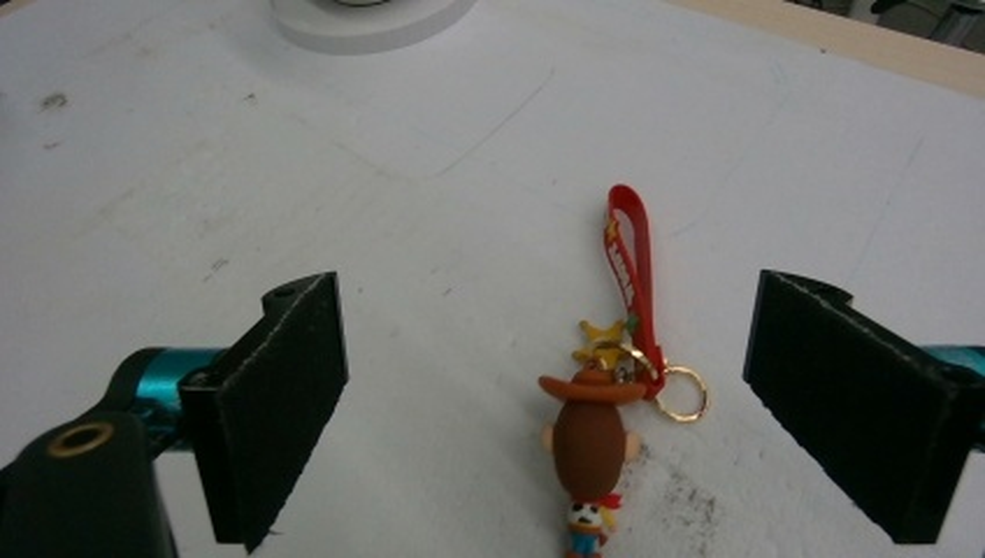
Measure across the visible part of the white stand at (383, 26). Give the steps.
Physical size ≈ 12.5 cm
Edge pixels: (279, 26), (447, 26)
Size in the image = 447 - 279 = 168 px
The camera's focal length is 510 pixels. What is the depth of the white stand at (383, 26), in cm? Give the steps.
Distance = focal length * physical size / size in the image = 510 * 12.5 / 168 = 37.9 cm
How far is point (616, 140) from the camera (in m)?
0.295
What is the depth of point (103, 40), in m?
0.412
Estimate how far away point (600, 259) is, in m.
0.251
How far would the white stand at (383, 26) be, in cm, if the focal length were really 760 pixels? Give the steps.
Distance = focal length * physical size / size in the image = 760 * 12.5 / 168 = 56.5 cm
